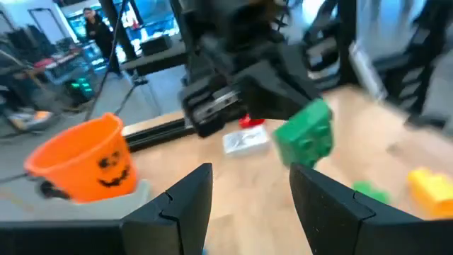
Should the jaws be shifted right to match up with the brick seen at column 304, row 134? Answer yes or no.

yes

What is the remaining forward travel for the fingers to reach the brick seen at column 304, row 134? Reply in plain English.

44 mm from the fingertips.

